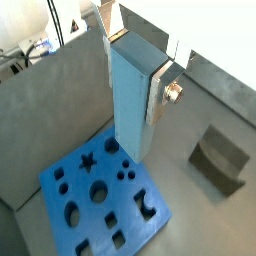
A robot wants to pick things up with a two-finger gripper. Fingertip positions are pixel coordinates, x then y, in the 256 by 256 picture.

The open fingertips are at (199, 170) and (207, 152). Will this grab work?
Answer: Yes

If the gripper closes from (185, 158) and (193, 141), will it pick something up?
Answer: No

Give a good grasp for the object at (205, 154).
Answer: [[196, 168], [210, 154]]

